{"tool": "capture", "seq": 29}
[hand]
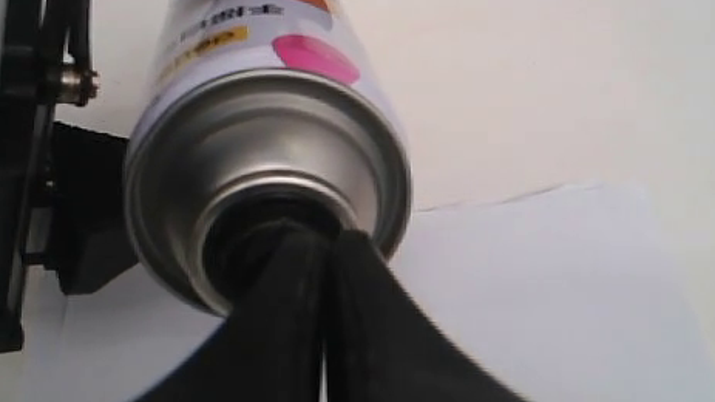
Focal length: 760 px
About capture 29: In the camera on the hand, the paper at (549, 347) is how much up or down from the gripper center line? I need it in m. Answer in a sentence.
You need 0.086 metres down.

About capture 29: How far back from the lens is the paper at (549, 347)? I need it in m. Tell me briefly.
Looks like 0.252 metres.

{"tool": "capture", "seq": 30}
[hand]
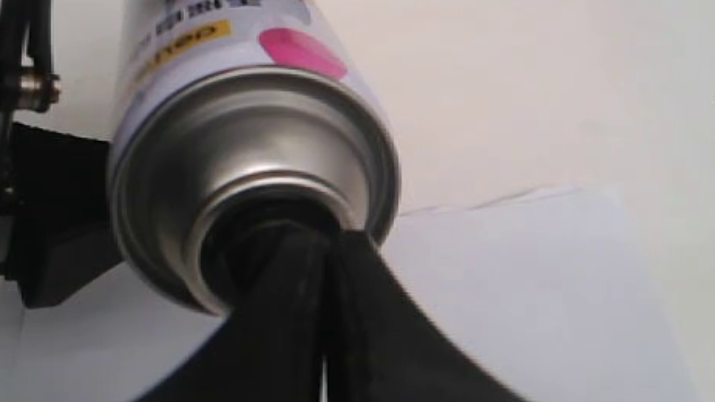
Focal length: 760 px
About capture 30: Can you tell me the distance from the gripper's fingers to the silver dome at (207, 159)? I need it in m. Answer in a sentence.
It's 0.037 metres.

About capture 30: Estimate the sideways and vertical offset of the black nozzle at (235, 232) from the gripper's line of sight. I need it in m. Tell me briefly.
Roughly 0.015 metres left and 0.008 metres up.

